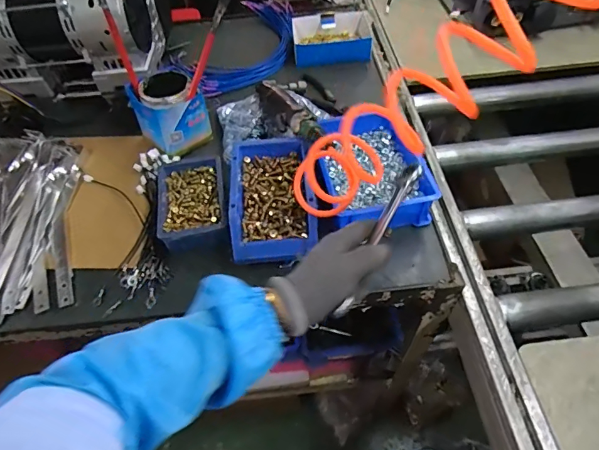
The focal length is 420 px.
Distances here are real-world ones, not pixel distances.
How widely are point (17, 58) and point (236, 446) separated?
1049mm

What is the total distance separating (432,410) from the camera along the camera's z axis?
1106 millimetres

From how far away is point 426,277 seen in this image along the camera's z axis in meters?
0.556

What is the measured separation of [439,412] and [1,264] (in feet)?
3.445

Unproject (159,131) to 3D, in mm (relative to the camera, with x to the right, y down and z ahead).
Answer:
(-224, -150, 664)

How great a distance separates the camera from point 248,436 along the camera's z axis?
1158 millimetres

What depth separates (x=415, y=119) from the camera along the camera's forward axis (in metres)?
0.775

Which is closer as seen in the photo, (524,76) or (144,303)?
(144,303)

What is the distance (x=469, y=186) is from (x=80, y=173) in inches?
38.64

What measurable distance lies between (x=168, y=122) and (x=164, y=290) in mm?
267

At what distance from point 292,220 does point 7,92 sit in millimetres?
590

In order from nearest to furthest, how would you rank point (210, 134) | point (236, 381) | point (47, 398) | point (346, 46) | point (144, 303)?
point (47, 398), point (236, 381), point (144, 303), point (210, 134), point (346, 46)

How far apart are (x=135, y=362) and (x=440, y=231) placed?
444 mm

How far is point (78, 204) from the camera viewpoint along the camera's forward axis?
677 millimetres

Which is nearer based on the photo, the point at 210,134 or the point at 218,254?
the point at 218,254

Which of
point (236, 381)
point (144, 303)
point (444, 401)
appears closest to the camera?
point (236, 381)

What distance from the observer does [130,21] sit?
0.675 metres

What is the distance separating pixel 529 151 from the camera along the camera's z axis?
0.738 metres

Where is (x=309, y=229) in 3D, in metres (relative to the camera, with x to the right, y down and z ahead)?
(0.013, 0.006, 0.553)

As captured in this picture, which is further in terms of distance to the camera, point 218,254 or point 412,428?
point 412,428

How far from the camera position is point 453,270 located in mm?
554

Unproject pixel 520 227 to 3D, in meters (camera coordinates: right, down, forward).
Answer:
(0.339, 0.004, 0.636)

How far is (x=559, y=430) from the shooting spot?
0.451 meters
